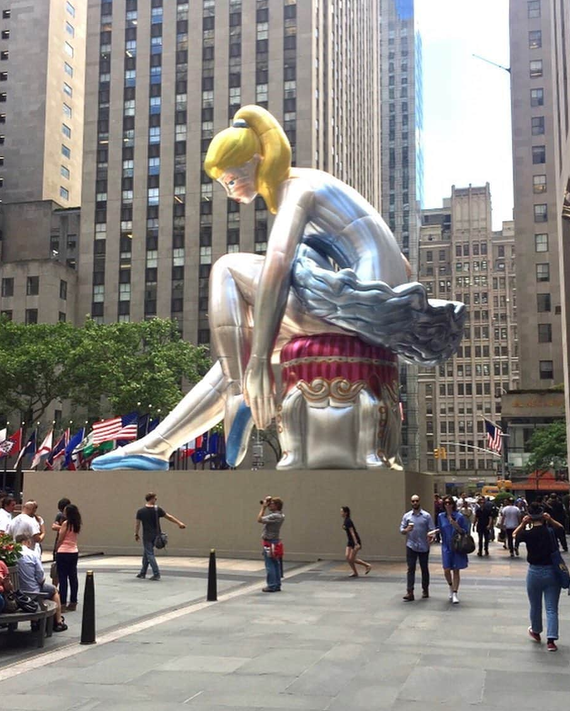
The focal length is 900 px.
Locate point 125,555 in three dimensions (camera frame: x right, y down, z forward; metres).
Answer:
(-3.89, 4.88, 22.06)

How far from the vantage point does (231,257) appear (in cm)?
2163

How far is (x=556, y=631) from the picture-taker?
9.67 metres

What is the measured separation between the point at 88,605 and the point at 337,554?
429 inches

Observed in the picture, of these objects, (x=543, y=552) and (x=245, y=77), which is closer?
(x=543, y=552)

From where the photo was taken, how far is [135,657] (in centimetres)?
934

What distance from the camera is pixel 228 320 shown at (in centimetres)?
2117

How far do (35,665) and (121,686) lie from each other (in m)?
1.43

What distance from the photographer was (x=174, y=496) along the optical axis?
72.3ft

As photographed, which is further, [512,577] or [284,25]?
[284,25]

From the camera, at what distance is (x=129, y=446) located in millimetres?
23193

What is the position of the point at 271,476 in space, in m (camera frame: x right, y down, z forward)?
(-0.30, 2.77, 20.72)

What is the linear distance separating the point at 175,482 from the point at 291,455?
3.28 meters

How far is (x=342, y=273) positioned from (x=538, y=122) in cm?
6083

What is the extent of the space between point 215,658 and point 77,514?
375cm

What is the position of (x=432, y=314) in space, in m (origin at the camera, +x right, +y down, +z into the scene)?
(3.28, -0.91, 20.12)

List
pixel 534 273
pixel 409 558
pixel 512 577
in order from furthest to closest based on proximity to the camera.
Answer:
pixel 534 273 > pixel 512 577 > pixel 409 558

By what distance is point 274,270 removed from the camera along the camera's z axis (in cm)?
1993

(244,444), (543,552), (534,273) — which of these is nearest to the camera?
(543,552)

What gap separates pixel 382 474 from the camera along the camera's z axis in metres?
19.6

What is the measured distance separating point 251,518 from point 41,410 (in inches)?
1145

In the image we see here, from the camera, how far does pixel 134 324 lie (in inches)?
1990
